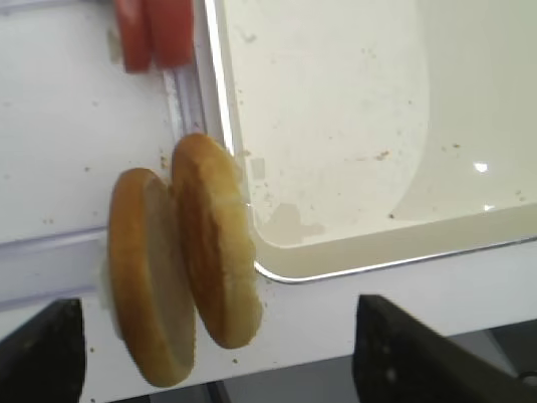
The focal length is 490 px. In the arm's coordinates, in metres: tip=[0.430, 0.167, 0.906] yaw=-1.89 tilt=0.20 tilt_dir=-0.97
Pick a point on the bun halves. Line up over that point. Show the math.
Bun halves: pixel (176, 255)
Spot straight below the gripper: (197, 259)
Offset right in the image ≈ -0.007 m
Offset up in the image ≈ -0.004 m
Image right, in the arm's axes = (cos(yaw), sin(yaw)) = (cos(-1.89), sin(-1.89)) = (-0.314, -0.949)
Image up, in the arm's axes = (-sin(yaw), cos(yaw)) = (0.949, -0.314)
Move = offset right × image right + offset up × image up = -0.007 × (-0.314, -0.949) + (-0.004) × (0.949, -0.314) = (-0.002, 0.008) m
Target = tip + move = (0.430, 0.167) + (-0.002, 0.008) = (0.428, 0.175) m
Distance to move = √((-0.002)² + 0.008²) = 0.008 m
Lined up before moving (within 0.02 m)? 0.008 < 0.02, so yes
